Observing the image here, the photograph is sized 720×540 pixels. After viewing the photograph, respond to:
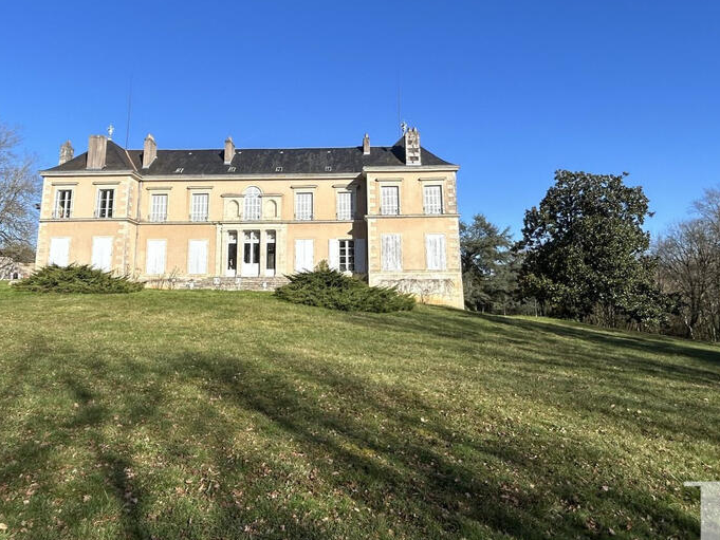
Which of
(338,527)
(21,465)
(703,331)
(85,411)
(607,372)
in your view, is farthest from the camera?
(703,331)

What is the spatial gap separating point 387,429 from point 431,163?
22.7m

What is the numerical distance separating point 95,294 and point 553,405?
66.6 ft

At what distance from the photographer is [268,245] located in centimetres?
2902

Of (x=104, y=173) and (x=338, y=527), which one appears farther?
(x=104, y=173)

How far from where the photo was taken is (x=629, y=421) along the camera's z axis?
717 cm

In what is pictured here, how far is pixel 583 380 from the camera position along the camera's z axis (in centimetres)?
982

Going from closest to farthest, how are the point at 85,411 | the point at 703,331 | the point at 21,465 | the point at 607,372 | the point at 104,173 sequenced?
the point at 21,465 < the point at 85,411 < the point at 607,372 < the point at 104,173 < the point at 703,331

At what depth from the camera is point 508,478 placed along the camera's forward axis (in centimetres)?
507

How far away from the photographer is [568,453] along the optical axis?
227 inches

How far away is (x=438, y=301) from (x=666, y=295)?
41.8ft

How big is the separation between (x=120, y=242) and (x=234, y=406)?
2392 centimetres

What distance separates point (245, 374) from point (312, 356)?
6.63 feet

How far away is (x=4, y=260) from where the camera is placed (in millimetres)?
33972

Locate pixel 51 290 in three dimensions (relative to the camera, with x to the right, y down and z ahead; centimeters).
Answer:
(-1372, 76, 2186)

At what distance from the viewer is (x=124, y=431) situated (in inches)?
228

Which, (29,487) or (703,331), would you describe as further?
(703,331)

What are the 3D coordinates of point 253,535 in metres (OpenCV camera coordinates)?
(-0.80, 1.90, 3.93)

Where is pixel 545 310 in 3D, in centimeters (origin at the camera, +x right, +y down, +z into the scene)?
(1085, 211, 3099)

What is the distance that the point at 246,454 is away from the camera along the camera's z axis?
17.5ft

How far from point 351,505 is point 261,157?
28.5 meters

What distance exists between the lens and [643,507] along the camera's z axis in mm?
4608
